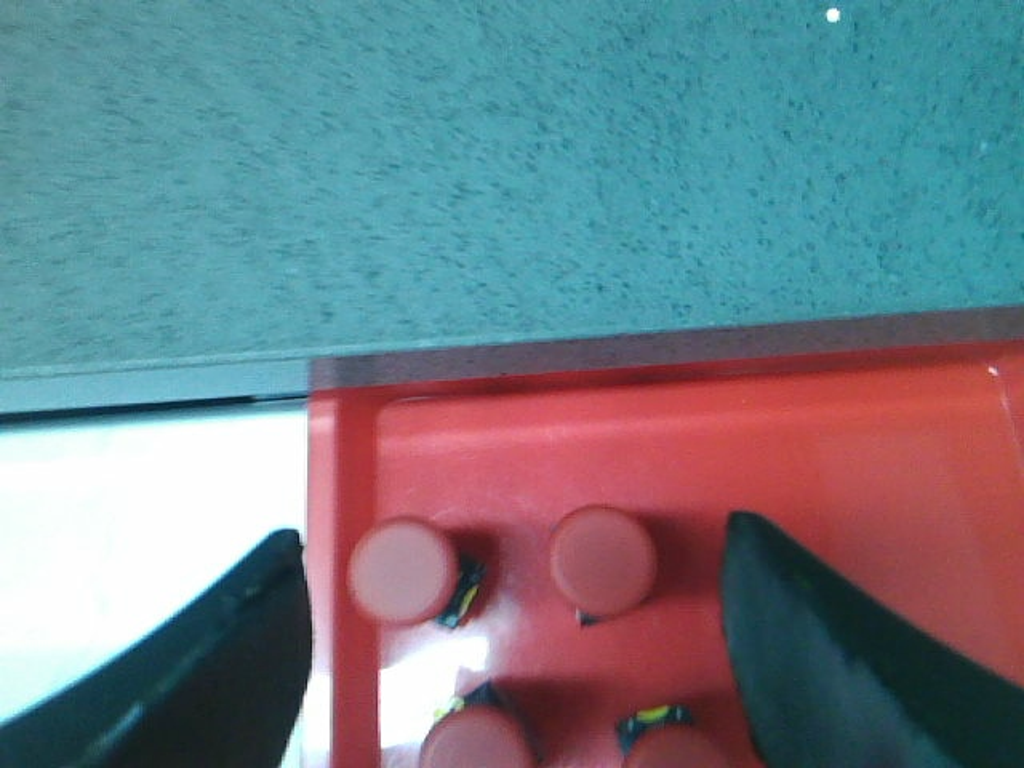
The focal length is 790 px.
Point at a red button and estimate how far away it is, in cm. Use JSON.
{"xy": [404, 567], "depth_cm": 26.9}
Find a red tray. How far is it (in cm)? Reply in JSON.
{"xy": [880, 455], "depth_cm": 34.1}
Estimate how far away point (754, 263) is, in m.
0.28
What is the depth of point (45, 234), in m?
0.30
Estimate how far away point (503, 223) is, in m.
0.29
